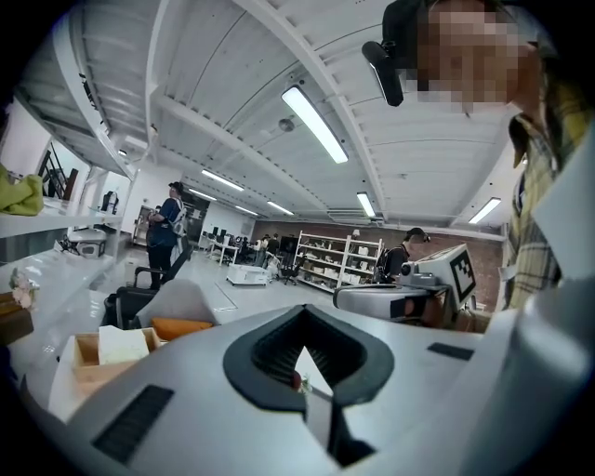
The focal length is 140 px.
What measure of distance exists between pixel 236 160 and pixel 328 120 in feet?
8.000

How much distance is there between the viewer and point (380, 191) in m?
2.791

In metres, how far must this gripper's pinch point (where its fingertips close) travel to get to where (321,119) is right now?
1.858

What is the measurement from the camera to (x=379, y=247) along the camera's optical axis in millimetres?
3844

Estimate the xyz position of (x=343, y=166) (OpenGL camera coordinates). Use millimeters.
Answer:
(876, 1435, -2608)

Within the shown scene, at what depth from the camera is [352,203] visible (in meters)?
4.046

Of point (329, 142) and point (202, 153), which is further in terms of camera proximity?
point (202, 153)

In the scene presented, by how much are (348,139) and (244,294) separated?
3.611 meters

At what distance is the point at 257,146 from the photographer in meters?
2.522

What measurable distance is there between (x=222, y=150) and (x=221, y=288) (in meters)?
3.174

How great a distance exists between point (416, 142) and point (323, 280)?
431.4 centimetres

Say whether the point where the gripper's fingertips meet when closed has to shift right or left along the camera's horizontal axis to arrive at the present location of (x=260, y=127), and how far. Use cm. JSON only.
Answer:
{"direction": "left", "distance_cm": 68.2}

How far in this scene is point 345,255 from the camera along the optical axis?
4375 millimetres

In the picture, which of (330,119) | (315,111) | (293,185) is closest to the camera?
(315,111)

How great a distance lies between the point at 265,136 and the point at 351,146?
1.536 meters

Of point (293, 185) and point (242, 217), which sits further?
point (242, 217)

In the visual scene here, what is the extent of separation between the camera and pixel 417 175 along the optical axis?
2.099 metres

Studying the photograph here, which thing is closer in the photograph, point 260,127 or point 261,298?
point 260,127

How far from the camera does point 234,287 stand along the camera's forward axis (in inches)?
121.35

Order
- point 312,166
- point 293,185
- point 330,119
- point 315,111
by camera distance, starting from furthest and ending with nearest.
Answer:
point 293,185 → point 312,166 → point 330,119 → point 315,111

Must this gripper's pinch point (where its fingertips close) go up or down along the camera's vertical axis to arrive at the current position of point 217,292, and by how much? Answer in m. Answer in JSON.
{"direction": "down", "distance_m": 1.084}

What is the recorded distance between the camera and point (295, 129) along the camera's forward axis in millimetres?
1957

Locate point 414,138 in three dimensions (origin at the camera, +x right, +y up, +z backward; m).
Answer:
(1.631, 1.430, -1.431)

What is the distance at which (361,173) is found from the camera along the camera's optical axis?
104.39 inches

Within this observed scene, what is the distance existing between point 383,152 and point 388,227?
2818 millimetres

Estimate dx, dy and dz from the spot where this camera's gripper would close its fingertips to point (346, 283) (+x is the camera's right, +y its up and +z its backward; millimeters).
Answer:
(1426, -1359, -4041)

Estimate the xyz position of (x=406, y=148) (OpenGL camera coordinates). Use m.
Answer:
(1.649, 1.388, -1.655)
